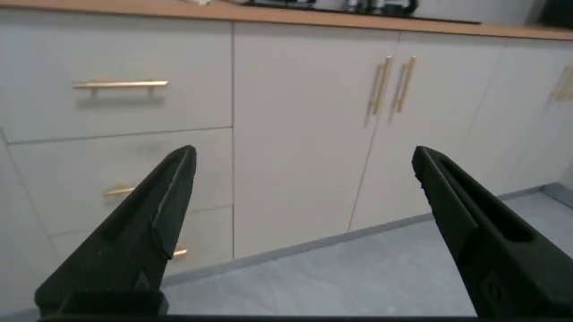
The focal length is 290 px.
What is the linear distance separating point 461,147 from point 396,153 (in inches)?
12.65

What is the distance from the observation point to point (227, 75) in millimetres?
608

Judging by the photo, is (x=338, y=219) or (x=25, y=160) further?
(x=338, y=219)

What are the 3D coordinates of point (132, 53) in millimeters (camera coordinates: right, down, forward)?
(-268, -188, 516)

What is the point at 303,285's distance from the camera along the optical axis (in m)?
0.95

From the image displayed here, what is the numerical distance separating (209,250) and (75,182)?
399 mm

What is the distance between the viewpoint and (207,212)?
779mm

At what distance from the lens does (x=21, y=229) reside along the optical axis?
609 millimetres

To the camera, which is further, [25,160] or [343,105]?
[343,105]

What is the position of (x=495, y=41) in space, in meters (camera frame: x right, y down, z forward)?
(0.600, -0.337, 0.829)

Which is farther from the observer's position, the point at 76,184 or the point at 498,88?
the point at 498,88

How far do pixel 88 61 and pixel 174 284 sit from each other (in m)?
0.69

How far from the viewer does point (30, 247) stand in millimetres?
641

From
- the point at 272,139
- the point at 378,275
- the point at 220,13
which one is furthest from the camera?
the point at 378,275

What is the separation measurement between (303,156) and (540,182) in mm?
1482

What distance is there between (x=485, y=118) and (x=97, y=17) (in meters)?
1.15

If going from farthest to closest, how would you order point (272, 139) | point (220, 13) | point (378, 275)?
point (378, 275) > point (272, 139) > point (220, 13)

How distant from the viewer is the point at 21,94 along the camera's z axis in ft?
1.59

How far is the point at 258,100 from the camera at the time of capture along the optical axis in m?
0.67

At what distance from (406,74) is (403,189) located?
465 millimetres

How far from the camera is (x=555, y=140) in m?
1.33

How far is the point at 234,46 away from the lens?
57.7 centimetres

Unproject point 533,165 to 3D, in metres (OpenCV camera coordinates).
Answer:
(1.183, 0.026, 1.386)
